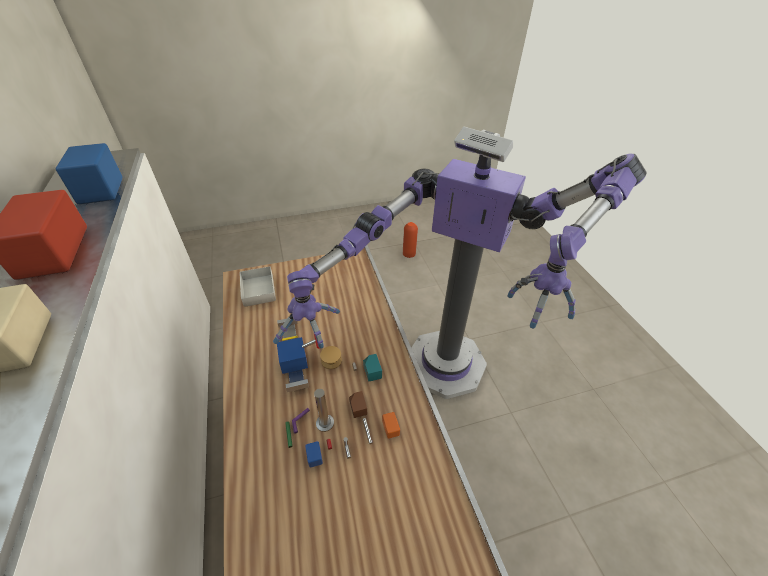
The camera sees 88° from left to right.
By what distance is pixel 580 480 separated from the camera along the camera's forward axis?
2.17 metres

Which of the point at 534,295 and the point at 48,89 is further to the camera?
the point at 534,295

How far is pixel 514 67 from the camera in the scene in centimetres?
361.9

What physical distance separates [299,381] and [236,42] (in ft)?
8.61

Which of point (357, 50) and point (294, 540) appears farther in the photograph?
point (357, 50)

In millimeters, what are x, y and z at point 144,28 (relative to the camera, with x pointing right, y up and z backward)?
(-1629, 1765, -2704)

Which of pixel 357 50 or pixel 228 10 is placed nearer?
pixel 228 10

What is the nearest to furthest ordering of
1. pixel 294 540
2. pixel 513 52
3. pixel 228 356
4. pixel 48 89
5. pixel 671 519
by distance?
pixel 294 540
pixel 228 356
pixel 671 519
pixel 48 89
pixel 513 52

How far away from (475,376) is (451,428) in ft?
1.28

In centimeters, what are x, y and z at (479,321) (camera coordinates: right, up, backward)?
(72.1, -25.3, -300.1)

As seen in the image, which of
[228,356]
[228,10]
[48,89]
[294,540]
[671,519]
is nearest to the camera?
[294,540]

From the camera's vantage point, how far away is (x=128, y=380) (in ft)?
4.91

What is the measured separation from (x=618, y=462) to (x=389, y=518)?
5.326ft

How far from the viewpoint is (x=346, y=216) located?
3997 millimetres

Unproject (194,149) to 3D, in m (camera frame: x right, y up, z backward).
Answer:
(-1.580, 1.155, -3.314)

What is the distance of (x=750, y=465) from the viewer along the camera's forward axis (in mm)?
2241

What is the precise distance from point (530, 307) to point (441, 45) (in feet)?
7.49

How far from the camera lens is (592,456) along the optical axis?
2270mm

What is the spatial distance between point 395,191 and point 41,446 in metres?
3.58

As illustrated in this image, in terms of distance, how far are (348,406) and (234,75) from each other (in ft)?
8.97

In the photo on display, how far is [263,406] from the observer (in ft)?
5.25

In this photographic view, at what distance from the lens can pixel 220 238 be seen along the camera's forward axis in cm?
371.5

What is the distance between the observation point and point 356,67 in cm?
324.4
